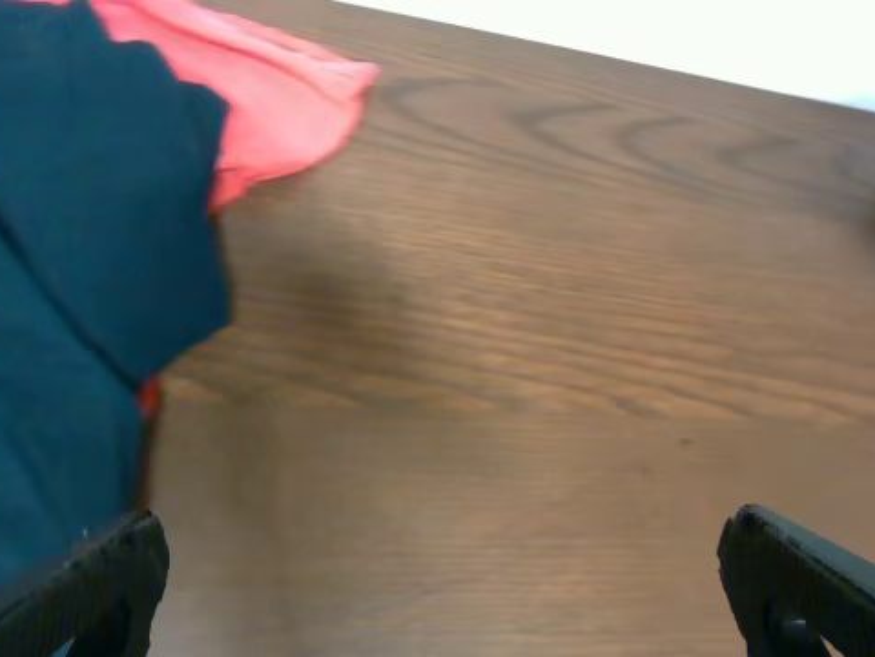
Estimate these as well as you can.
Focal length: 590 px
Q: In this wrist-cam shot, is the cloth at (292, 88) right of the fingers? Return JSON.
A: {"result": false}
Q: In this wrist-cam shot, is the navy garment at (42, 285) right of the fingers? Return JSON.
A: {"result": false}
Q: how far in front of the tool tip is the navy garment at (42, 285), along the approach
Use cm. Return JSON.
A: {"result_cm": 17.5}
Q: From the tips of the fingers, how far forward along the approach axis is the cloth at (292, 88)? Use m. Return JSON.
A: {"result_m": 0.385}
